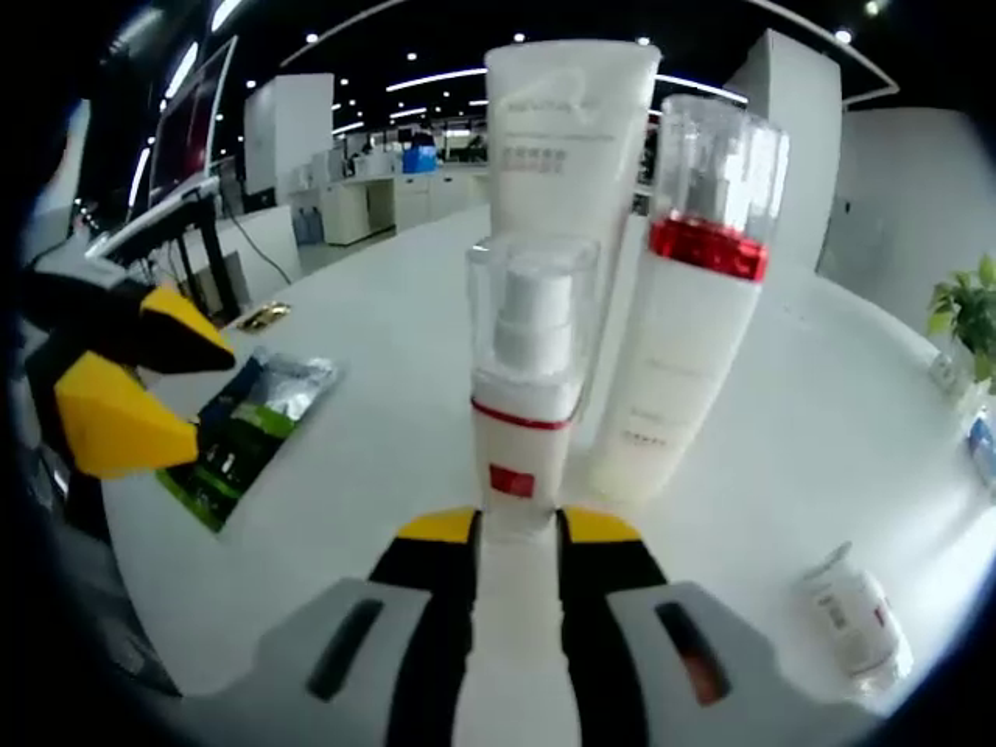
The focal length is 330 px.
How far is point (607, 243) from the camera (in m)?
0.097
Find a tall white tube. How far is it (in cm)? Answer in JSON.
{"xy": [721, 156], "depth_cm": 6.4}
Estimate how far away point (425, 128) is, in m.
4.316
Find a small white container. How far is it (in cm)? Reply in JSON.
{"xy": [531, 288], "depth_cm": 6.8}
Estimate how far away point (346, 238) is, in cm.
304.2
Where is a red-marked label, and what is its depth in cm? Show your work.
Location: (506, 481)
Edges: (491, 476), (533, 488)
Size in pixels = √((533 - 491)² + (488 - 476)²) = 44 px
True size ≈ 1.4 cm
Depth = focal length · true size / size in pixels = 330 · 1.4 / 44 = 10.5 cm
